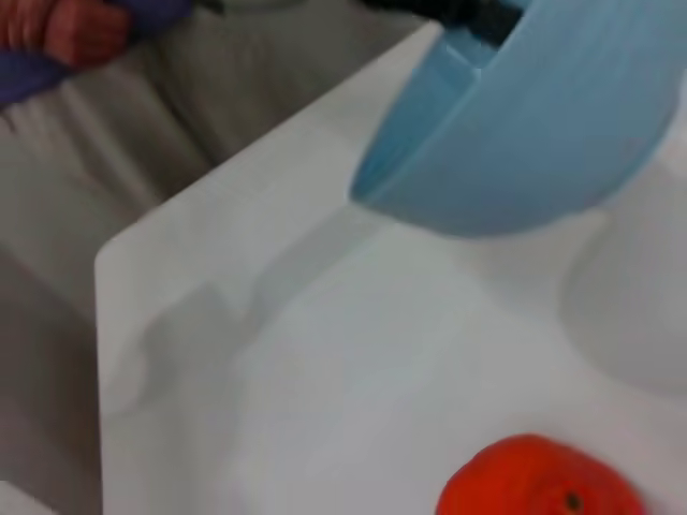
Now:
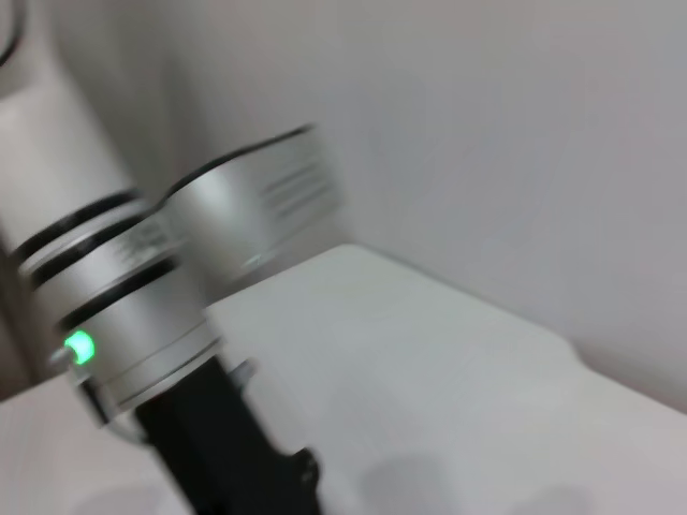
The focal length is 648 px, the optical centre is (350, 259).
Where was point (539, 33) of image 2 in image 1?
out of view
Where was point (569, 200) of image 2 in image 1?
out of view
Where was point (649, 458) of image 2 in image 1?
out of view
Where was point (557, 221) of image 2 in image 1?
out of view
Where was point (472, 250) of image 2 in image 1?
out of view
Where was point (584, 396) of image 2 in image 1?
out of view
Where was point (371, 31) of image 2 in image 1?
out of view
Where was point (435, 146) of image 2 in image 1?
out of view
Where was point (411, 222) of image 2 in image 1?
out of view
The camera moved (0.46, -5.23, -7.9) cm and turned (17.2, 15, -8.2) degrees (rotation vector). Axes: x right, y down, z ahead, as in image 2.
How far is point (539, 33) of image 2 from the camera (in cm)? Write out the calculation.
Same point in image 1: out of view, so can't triangulate
Depth by eye ~ 50.7 cm
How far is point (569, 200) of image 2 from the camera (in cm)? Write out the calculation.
Same point in image 1: out of view, so can't triangulate
Depth by eye ~ 54.4 cm
